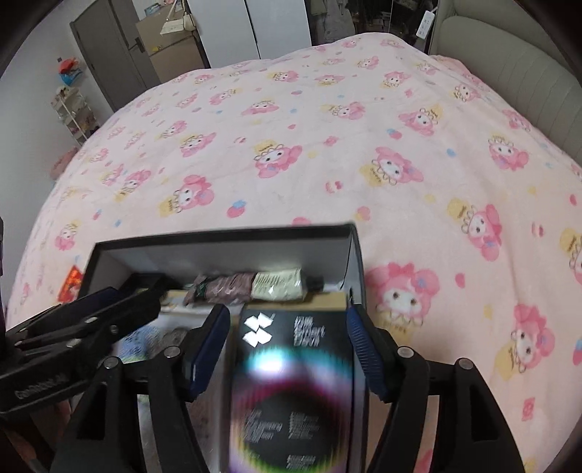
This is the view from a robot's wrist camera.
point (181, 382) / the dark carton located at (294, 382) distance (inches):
5
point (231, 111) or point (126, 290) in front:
point (126, 290)
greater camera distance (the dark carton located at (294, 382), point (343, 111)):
point (343, 111)
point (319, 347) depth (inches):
7
